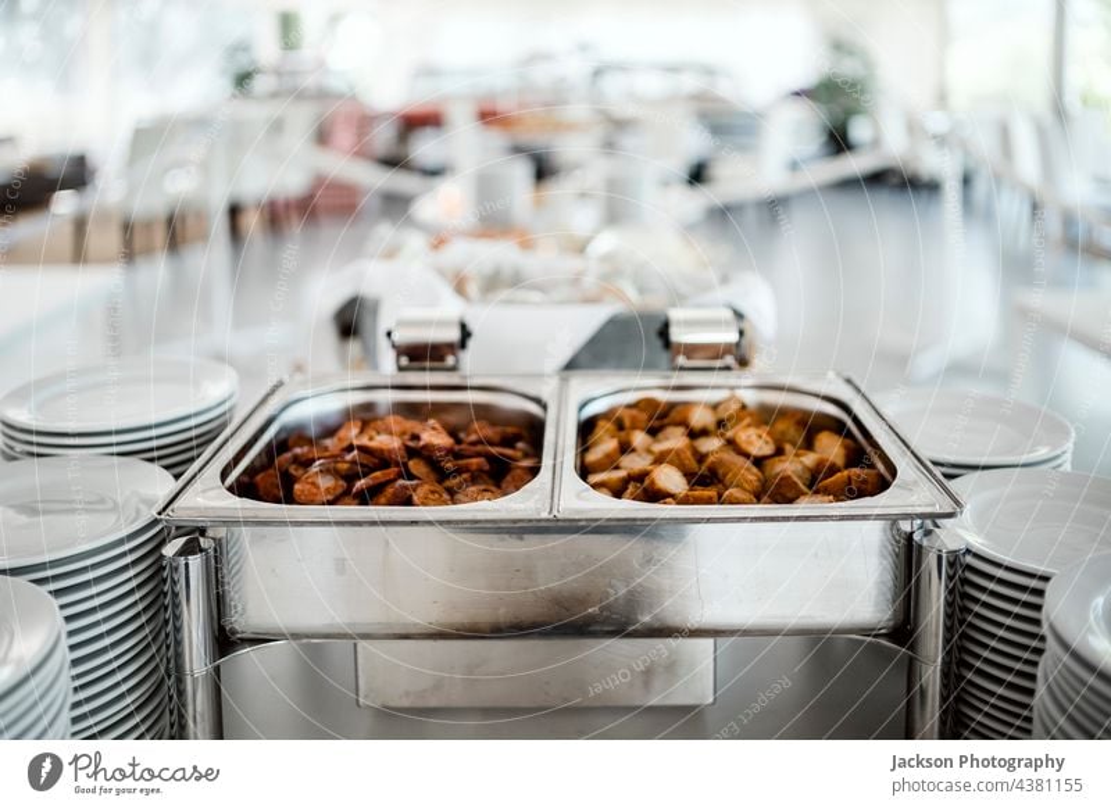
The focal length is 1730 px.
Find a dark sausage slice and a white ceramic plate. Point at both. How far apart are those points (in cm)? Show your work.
Dark sausage slice: pixel (851, 483), depth ≈ 147.3 cm
White ceramic plate: pixel (976, 428), depth ≈ 165.4 cm
Difference across the image ≈ 15.7 cm
Depth difference = 165.4 - 147.3 = 18.1 cm
Straight-line distance = sqrt(difference across the image^2 + depth difference^2) = sqrt(15.7^2 + 18.1^2) = 24.0 cm
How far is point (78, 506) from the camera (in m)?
1.487
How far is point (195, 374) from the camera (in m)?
1.802
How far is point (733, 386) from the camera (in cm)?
168.8
